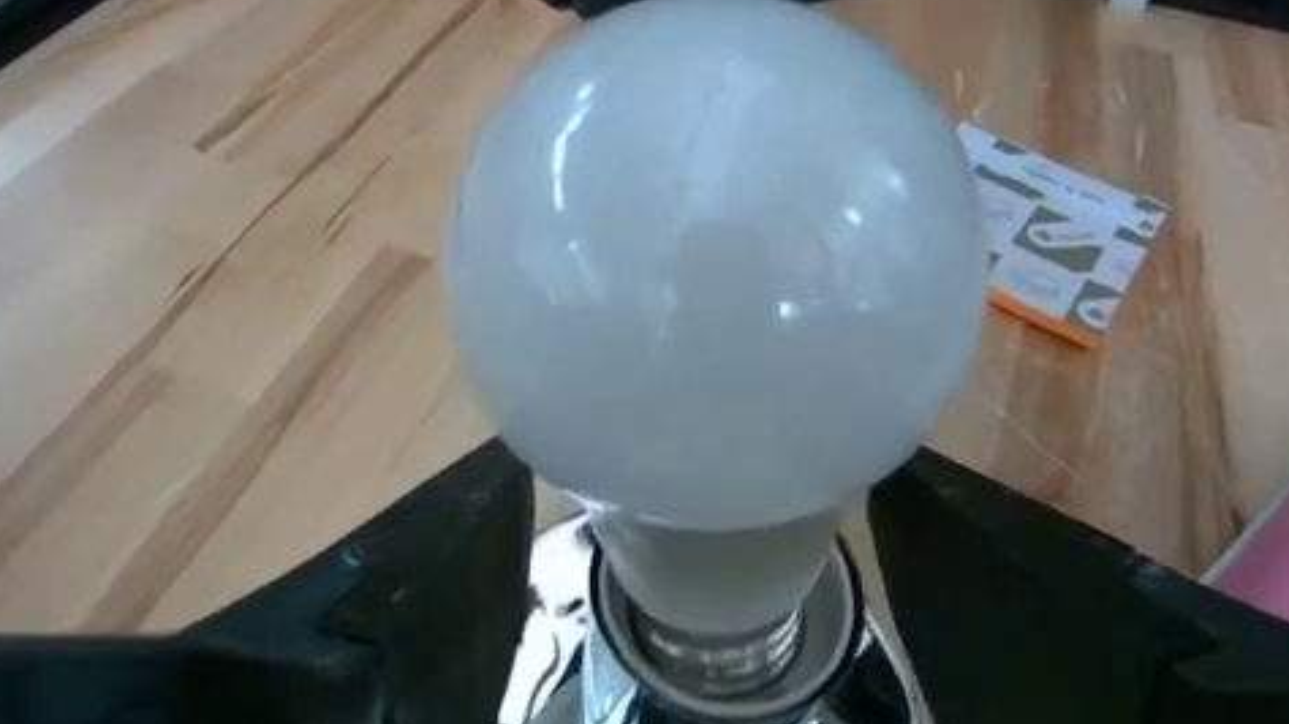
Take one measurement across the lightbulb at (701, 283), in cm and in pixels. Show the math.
Actual size ≈ 4.6 cm
Endpoints: (550, 480), (882, 49)
Apparent size = √((882 - 550)² + (480 - 49)²) = 544 px
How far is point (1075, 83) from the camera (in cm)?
35.6
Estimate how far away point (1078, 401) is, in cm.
24.9
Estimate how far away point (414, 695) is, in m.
0.06
